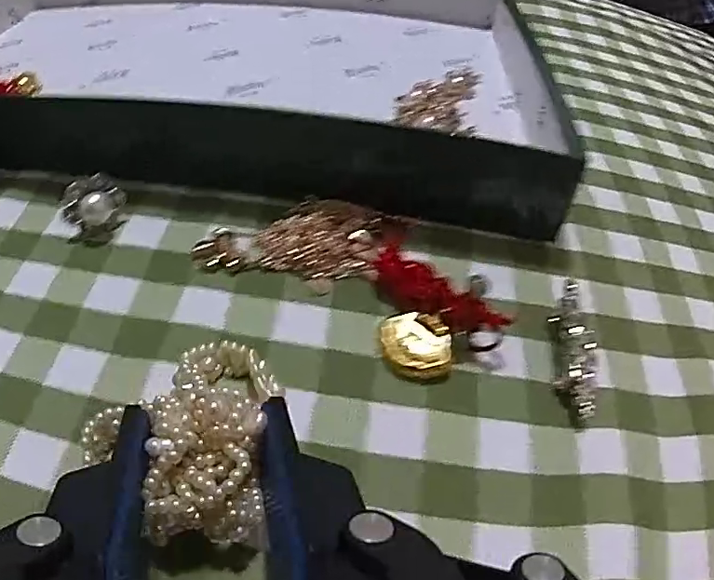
does point (x=159, y=260) sit closer to the lens than point (x=636, y=420) does
Answer: no
How far is point (x=505, y=47) located from point (x=403, y=579)? No need to be exact. Say it as you would aloud.
Answer: twenty-nine centimetres
Point (x=403, y=579): less than 13 centimetres from camera?
Answer: yes
distance from camera to point (x=530, y=564)? No need to be exact. Say it as you would aloud.
Answer: seven centimetres
depth of point (x=605, y=435)
No need to be exact. Say it as you would aloud.
Answer: fourteen centimetres
